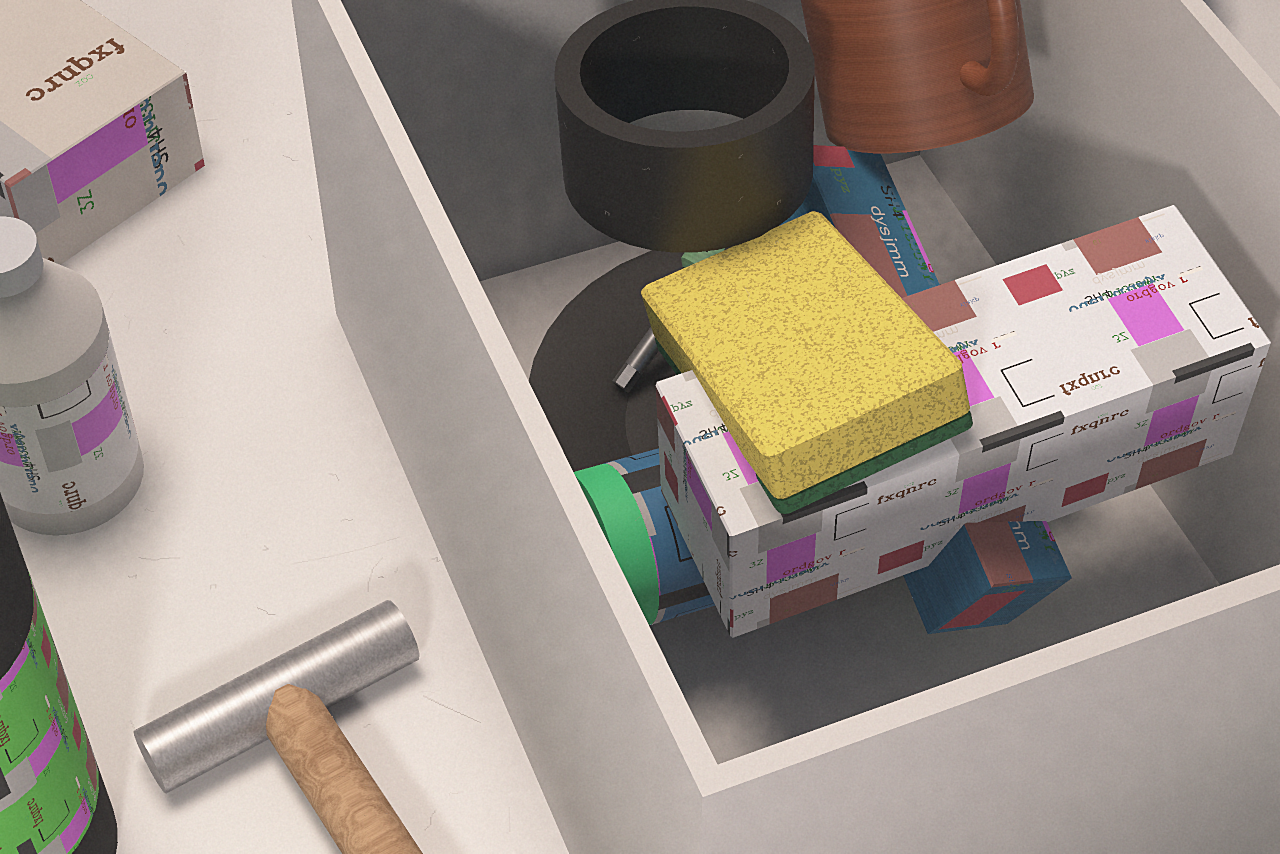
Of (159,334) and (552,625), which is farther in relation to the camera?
(159,334)

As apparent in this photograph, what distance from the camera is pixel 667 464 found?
2.562ft

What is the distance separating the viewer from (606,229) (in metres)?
0.795

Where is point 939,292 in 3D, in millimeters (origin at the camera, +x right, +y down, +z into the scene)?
(106, -48, 771)

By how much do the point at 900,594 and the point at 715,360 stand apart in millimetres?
189

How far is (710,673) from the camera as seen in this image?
864 mm

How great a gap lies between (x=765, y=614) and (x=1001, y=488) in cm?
9.4

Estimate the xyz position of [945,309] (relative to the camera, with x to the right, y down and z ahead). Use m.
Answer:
(0.108, -0.041, 0.767)

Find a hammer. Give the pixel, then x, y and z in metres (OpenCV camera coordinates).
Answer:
(298, 727), at (-0.129, 0.113, 0.820)

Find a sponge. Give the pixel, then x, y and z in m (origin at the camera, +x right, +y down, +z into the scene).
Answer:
[808,360], at (0.057, -0.022, 0.732)

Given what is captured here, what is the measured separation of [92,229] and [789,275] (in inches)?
15.28

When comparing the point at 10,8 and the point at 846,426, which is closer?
the point at 846,426

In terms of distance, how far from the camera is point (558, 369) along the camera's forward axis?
37.09 inches

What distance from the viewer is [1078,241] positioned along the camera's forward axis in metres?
0.782

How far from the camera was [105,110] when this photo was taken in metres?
0.980

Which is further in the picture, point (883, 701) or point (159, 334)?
point (159, 334)

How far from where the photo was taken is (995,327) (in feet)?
2.499

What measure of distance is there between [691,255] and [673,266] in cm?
4.1

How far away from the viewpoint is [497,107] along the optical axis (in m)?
0.919
